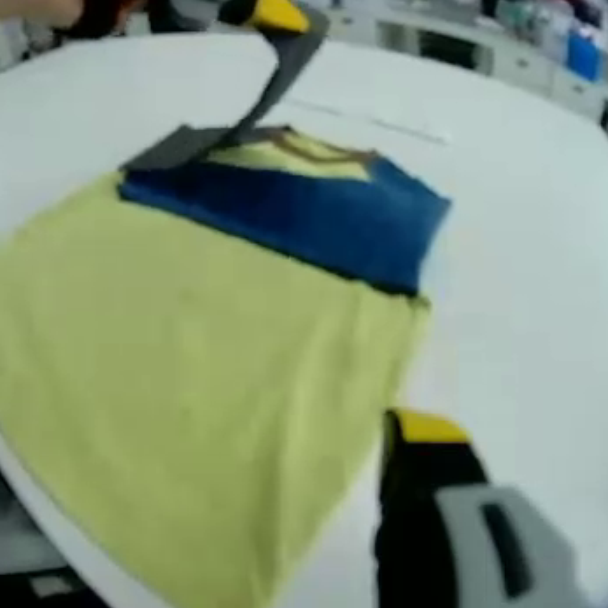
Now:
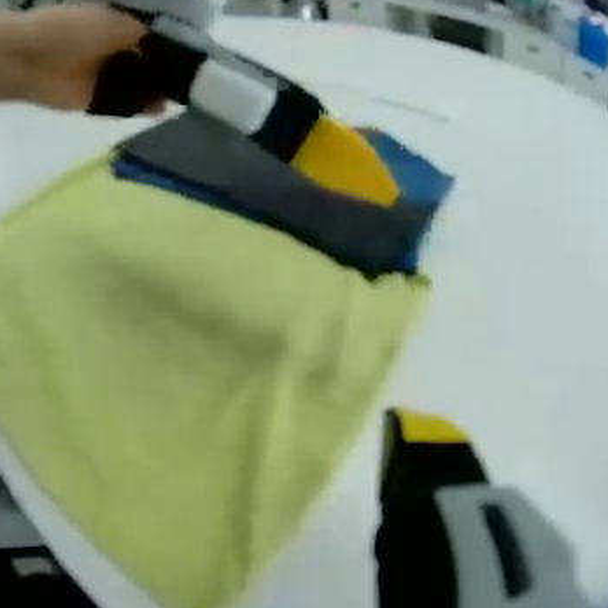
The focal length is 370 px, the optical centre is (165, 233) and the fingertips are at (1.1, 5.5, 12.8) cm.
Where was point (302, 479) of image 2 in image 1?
[319, 493]
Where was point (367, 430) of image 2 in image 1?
[376, 443]
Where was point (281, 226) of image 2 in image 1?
[287, 251]
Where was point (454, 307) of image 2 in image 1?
[456, 326]
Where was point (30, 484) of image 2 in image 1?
[44, 498]
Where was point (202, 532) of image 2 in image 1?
[221, 544]
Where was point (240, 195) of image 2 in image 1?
[246, 220]
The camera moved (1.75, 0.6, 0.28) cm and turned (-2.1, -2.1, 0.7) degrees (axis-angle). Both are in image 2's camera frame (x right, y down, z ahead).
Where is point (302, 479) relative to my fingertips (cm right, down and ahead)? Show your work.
In image 1: (319, 493)
Lens distortion: too large to triangulate
Estimated depth ≈ 13.5 cm
Right of the camera ≈ 6.4 cm
Down from the camera ≈ 11.4 cm
From the fingertips = (right, down, depth) - fingertips = (6.4, 11.4, 13.5) - (1.1, 5.5, 12.8) = (5.3, 5.9, 0.7) cm
Would closing now pinch that exact spot? no
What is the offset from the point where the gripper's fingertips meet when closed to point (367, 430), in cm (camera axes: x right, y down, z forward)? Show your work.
In image 1: (376, 443)
Lens distortion: too large to triangulate
Estimated depth ≈ 14.5 cm
Right of the camera ≈ 10.1 cm
Down from the camera ≈ 9.8 cm
From the fingertips = (right, down, depth) - fingertips = (10.1, 9.8, 14.5) - (1.1, 5.5, 12.8) = (9.0, 4.3, 1.7) cm
Would closing now pinch that exact spot? no
